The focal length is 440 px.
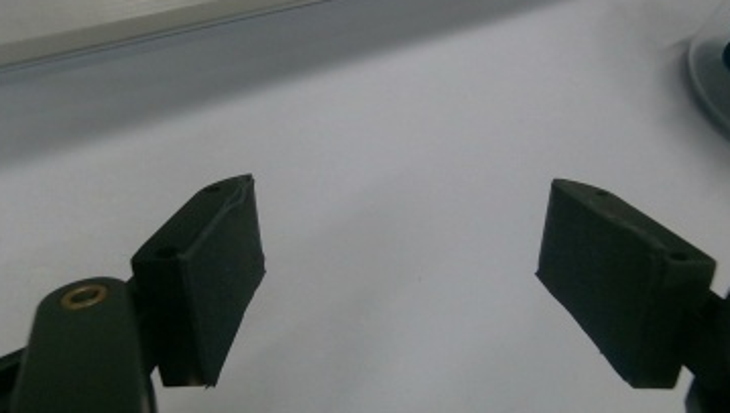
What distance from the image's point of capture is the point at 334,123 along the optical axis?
211 millimetres

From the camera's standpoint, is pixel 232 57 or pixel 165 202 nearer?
pixel 165 202

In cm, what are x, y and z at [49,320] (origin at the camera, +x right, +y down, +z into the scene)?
(-4.8, 1.7, 6.6)

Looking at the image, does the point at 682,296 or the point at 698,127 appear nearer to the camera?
the point at 682,296

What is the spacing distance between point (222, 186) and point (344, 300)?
83 mm

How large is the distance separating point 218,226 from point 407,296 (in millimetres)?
107

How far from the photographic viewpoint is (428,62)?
251 mm

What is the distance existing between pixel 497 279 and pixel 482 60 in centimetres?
14.1

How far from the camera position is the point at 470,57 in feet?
0.860

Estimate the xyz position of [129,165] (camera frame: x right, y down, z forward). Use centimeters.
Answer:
(-9.2, -1.6, 17.3)

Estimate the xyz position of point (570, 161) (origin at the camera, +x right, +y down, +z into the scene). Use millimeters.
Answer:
(113, -25, 240)

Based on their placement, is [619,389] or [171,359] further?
[619,389]

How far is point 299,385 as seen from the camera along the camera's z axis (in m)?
0.148

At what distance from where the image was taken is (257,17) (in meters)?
0.234

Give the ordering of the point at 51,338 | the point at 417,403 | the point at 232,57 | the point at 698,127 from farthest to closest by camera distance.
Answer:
the point at 698,127 > the point at 232,57 > the point at 417,403 > the point at 51,338

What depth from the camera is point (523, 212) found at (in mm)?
213

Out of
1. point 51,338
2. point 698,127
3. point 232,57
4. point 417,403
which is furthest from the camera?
point 698,127

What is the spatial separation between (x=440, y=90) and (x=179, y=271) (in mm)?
199

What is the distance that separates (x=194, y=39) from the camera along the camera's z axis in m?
0.214

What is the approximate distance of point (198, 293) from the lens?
7.6 cm

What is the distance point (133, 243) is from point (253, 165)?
0.182 feet

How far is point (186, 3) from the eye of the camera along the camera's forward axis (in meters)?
0.206

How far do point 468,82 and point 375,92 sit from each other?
6.0cm
